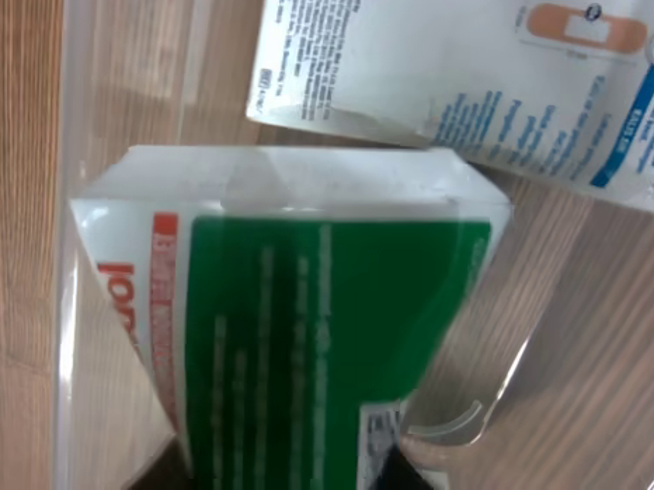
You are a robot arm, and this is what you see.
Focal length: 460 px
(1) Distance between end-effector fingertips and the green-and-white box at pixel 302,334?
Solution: about 3.8 cm
